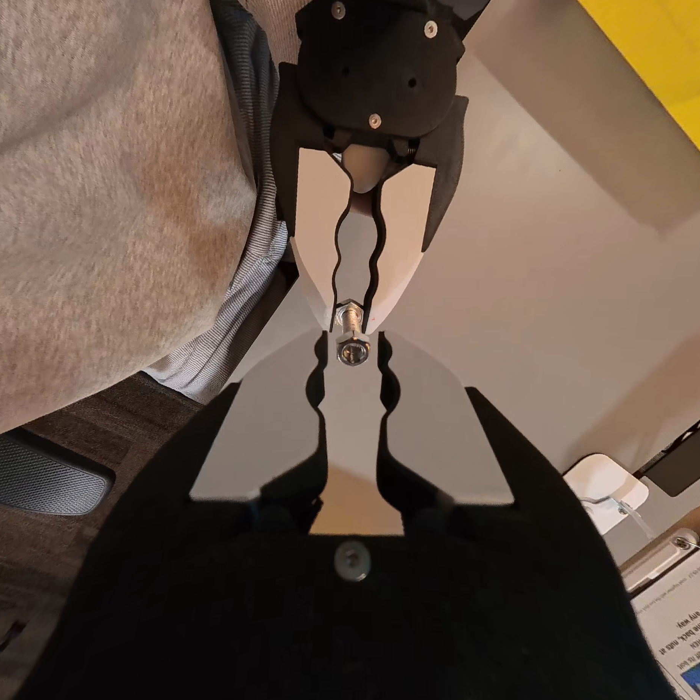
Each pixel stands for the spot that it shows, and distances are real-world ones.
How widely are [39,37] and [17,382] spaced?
171 mm

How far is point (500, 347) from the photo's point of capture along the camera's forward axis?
366 mm

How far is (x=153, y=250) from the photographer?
234 mm

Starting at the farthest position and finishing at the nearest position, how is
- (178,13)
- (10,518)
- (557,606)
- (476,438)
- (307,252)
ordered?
(10,518) > (178,13) > (307,252) > (476,438) > (557,606)

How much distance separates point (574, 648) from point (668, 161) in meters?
0.459

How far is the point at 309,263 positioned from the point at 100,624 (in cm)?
14.5

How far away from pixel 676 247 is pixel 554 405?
223mm

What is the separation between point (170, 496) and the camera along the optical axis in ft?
0.210

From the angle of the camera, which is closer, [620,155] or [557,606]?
[557,606]

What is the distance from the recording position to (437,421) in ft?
0.270

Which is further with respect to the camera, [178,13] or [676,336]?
[676,336]

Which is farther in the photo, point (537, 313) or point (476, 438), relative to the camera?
point (537, 313)

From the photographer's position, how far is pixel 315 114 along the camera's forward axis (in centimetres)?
14.1

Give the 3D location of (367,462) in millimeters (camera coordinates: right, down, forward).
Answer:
(25, 152, 412)

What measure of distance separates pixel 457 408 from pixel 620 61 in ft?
1.293

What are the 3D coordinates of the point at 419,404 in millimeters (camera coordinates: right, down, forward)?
(21, 16, 88)

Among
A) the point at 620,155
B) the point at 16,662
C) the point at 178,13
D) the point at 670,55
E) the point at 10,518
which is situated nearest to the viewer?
the point at 178,13

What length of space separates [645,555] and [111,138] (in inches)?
24.10

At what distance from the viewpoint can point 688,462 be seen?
46.8 centimetres

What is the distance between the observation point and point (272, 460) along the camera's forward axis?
71 millimetres

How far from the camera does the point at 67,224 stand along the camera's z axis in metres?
0.180

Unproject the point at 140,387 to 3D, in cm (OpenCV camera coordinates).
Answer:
(-76.5, 13.7, 113.0)

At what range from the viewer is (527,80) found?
0.884 feet
